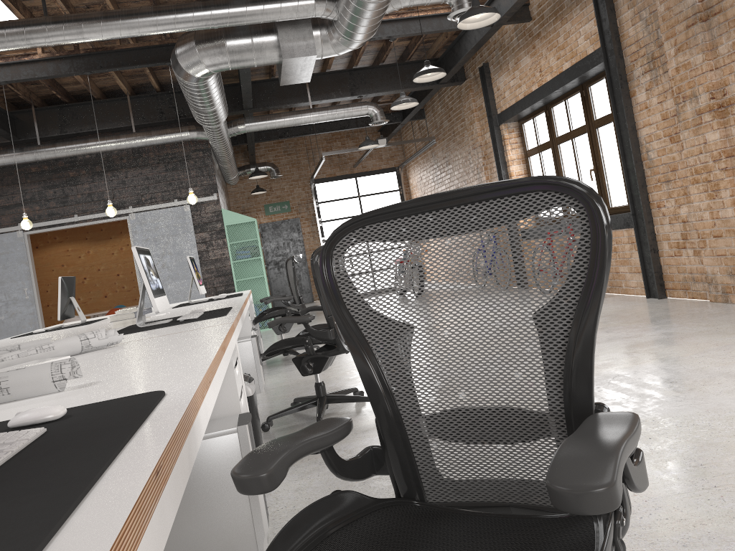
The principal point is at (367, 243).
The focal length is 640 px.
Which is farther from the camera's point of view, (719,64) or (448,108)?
(448,108)

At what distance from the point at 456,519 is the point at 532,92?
806 centimetres

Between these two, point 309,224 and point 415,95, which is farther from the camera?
point 309,224

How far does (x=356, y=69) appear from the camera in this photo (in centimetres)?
1058

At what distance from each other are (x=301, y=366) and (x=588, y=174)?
5.49 m

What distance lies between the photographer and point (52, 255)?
1465 cm

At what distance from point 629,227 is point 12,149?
8505 mm

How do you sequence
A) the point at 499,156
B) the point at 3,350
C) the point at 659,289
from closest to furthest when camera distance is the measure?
the point at 3,350
the point at 659,289
the point at 499,156

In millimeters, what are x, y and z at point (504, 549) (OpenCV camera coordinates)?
(225, 503, 1046)

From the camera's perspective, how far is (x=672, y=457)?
247 cm

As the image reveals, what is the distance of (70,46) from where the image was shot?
8.12 metres

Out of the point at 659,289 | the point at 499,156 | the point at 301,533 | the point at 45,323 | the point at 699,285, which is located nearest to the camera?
the point at 301,533

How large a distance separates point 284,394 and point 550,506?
3.94m

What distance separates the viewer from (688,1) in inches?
213

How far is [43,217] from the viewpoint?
32.6 feet

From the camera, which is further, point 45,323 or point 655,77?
point 45,323

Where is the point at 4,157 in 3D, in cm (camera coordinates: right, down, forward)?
(-530, -125, 928)

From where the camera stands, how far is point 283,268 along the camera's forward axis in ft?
50.7

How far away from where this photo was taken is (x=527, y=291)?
116 centimetres

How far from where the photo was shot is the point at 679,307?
579 cm

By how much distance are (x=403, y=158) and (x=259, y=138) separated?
4.37m

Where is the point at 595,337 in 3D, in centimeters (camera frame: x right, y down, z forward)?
(38, 16, 107)

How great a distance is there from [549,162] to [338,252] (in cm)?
822
